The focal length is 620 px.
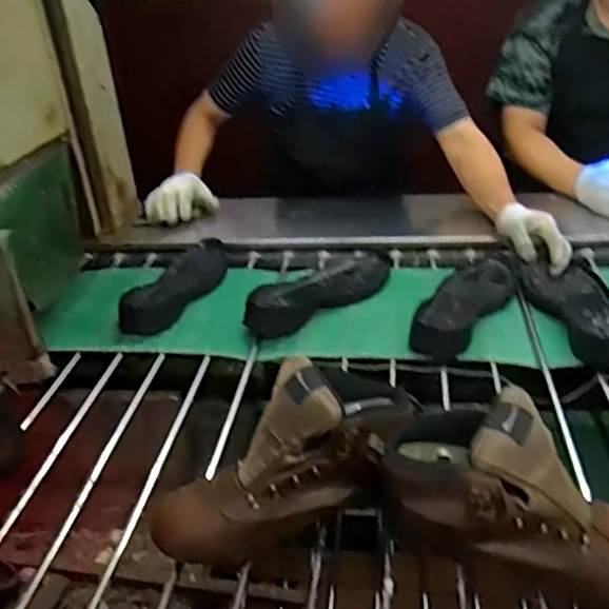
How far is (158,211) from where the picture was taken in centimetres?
125.7

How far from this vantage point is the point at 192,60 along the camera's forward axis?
1727 mm

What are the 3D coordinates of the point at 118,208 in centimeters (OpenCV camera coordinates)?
(-38.3, -19.9, 127.5)

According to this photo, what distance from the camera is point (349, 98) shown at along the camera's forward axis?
1446 millimetres

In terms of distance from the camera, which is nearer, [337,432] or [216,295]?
[337,432]

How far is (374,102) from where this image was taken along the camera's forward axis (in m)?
1.458

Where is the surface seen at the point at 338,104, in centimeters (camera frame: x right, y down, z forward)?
(8.0, -46.8, 145.2)

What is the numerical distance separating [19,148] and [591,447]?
3.728 ft

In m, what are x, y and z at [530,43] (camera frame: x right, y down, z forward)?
(0.494, -0.570, 1.354)

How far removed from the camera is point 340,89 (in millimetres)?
1427

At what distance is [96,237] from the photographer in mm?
1243

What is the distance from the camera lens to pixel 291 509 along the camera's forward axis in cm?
61.1

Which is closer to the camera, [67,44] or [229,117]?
[67,44]

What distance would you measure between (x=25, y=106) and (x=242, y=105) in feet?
1.791

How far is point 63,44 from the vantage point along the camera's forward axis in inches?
43.58

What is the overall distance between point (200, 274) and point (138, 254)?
0.178 m

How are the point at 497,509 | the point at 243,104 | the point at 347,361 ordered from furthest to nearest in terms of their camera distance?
the point at 243,104 → the point at 347,361 → the point at 497,509

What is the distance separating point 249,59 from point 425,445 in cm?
107.9

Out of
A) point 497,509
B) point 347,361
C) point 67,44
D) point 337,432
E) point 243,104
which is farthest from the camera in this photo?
point 243,104

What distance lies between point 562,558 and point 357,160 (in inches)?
46.36

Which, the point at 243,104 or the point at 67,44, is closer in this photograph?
the point at 67,44

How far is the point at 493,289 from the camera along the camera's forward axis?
104.1 centimetres

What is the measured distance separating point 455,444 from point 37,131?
84.6 centimetres
